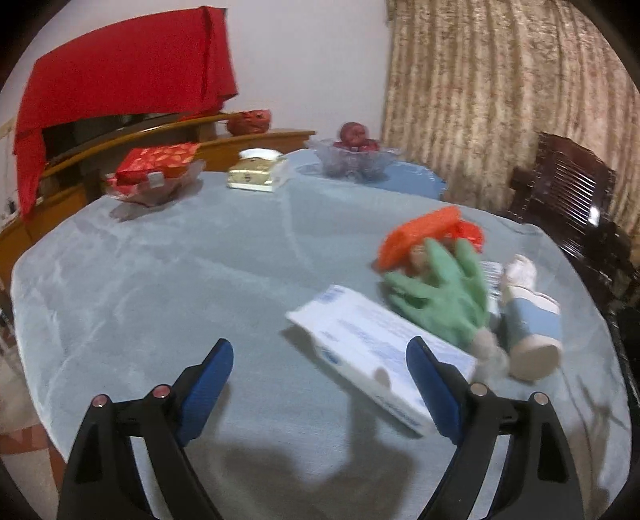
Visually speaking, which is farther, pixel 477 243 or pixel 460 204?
pixel 460 204

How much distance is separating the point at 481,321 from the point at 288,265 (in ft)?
0.663

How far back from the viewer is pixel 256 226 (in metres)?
0.348

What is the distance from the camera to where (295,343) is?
188 millimetres

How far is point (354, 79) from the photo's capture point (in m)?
1.649

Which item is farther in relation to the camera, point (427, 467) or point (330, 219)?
point (330, 219)

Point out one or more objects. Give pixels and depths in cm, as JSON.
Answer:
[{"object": "white box", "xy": [375, 355], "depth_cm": 14.5}, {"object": "table", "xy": [159, 260], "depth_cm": 27.0}]

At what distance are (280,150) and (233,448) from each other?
1.377m

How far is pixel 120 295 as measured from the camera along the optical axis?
210 millimetres

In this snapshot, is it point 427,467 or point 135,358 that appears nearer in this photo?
point 427,467

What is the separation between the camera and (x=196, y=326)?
7.58 inches

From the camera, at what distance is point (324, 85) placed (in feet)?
5.041

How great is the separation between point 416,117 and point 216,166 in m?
1.862

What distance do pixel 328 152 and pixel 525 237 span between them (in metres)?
0.492

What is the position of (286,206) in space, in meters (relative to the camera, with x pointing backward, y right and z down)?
(-0.411, -0.059, -0.114)

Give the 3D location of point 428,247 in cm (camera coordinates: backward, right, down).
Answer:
(-23.0, 10.9, -2.5)

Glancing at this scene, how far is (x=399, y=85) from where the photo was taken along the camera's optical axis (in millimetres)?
1789

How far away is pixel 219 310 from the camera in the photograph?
0.211 metres
